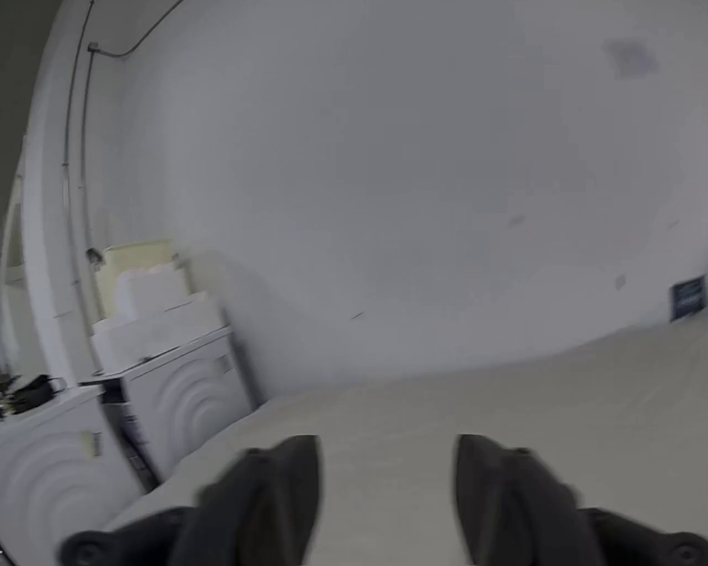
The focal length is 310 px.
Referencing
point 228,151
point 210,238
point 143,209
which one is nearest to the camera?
point 228,151

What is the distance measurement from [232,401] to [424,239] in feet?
3.399

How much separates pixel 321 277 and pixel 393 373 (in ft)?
1.567

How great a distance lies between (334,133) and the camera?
3.699ft

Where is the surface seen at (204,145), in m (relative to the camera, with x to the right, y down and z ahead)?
(-0.767, -0.703, 1.395)

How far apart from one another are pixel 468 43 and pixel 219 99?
46.27 inches

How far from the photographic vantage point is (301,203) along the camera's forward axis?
1228 millimetres

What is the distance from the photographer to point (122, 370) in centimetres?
86.1

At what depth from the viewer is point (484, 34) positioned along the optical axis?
2.768 feet

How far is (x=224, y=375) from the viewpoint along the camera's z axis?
124.5cm

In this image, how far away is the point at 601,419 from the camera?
0.480m

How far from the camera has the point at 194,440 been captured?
992 mm

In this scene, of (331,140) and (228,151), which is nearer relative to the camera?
(331,140)

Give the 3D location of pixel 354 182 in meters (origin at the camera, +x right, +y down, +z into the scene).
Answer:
(-0.001, -0.377, 1.131)

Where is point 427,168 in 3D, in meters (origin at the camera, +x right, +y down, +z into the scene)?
(0.249, -0.401, 1.023)

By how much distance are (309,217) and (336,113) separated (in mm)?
428

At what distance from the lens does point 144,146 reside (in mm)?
1611

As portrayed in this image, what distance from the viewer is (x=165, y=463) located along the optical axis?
84.3 cm

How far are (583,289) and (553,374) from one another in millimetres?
343

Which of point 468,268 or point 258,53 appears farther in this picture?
point 258,53

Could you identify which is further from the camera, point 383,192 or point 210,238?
point 210,238

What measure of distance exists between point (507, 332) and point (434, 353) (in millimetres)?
280

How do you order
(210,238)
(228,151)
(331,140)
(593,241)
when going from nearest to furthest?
1. (593,241)
2. (331,140)
3. (228,151)
4. (210,238)
